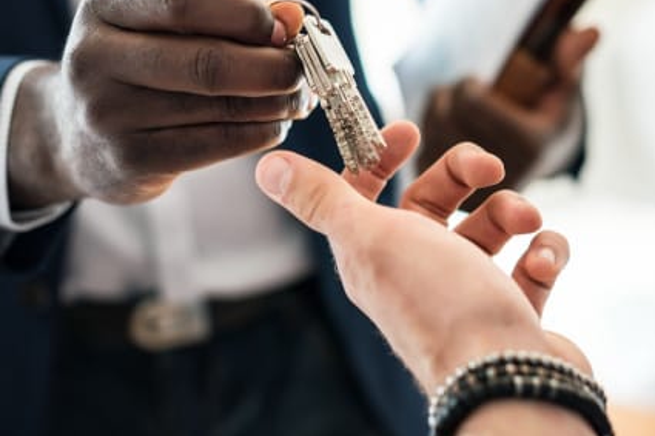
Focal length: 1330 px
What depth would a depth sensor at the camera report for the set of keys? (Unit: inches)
24.6

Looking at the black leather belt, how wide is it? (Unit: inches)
1.2

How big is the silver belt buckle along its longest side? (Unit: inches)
2.3

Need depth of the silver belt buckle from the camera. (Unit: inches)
37.0

